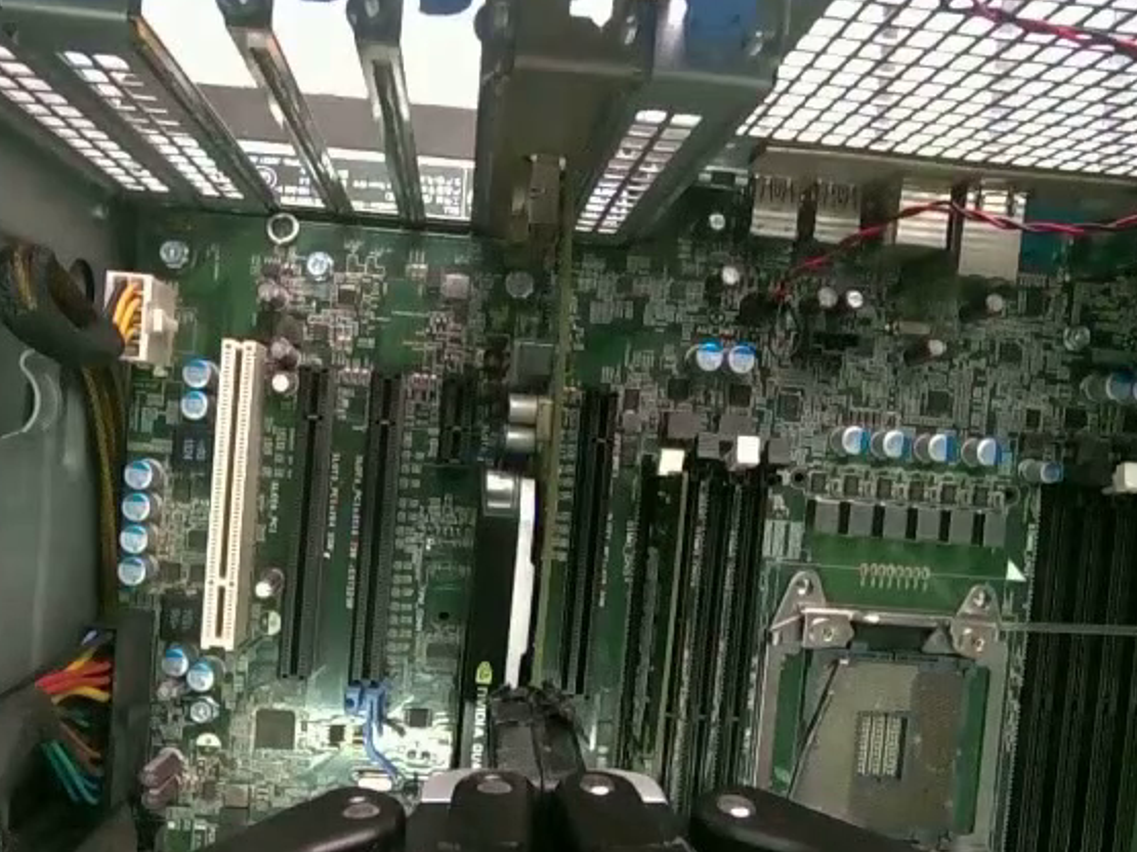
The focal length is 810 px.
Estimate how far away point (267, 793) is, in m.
0.237
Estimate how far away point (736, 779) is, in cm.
24.3
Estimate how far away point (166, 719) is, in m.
0.233
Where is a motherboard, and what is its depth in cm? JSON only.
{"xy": [791, 463], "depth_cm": 24.1}
